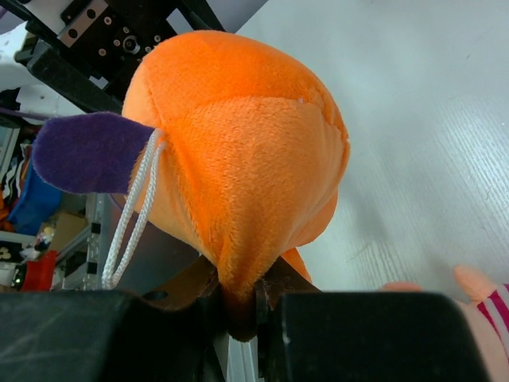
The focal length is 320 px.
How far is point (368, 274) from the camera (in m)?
0.351
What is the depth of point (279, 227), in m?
0.089
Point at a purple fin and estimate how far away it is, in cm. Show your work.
Position in the image: (87, 153)
Edge pixels: (72, 192), (103, 112)
Size in pixels = sqrt((103 - 72)^2 + (192 - 112)^2) = 86 px
Physical size: about 2.5 cm
Distance from the camera = focal length * physical size / size in pixels = 320 * 2.5 / 86 = 9.3 cm
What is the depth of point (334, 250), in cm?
38.7
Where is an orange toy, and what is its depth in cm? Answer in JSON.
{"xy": [250, 139], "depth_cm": 8.7}
